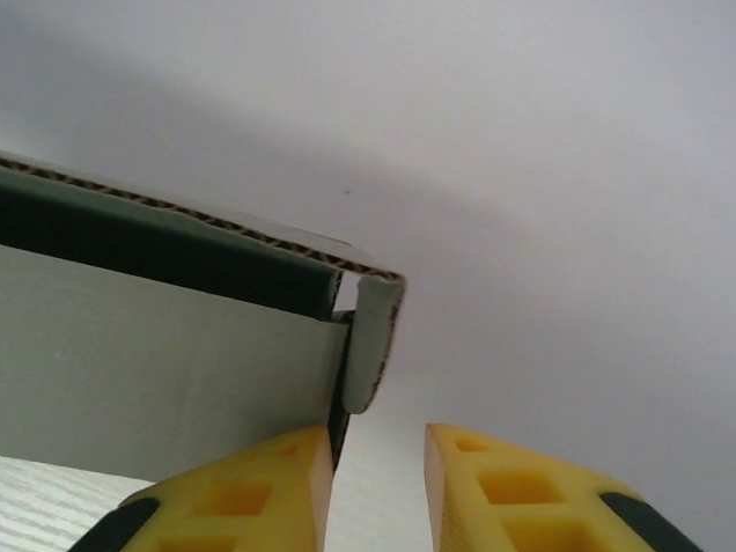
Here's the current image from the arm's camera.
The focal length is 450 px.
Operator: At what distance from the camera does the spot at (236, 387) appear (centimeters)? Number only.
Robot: 8.5
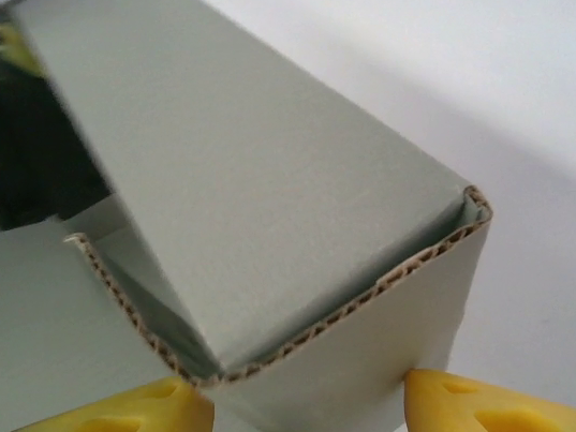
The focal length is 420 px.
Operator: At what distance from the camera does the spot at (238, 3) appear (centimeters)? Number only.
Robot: 46.7
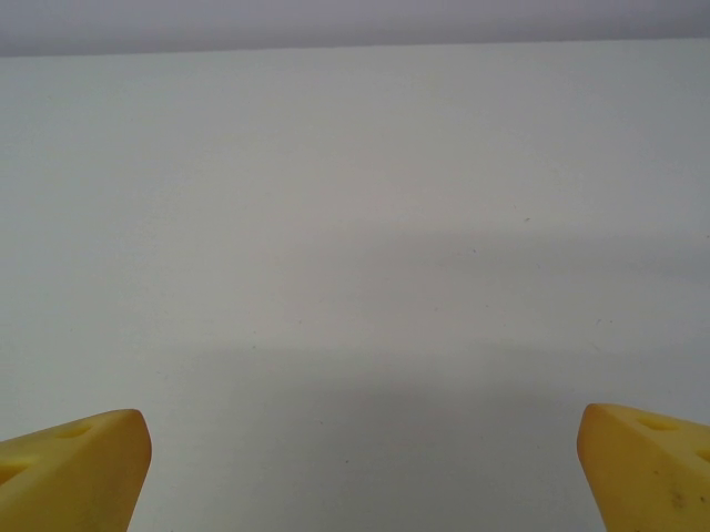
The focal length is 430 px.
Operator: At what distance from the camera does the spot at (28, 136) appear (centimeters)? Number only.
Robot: 31.2
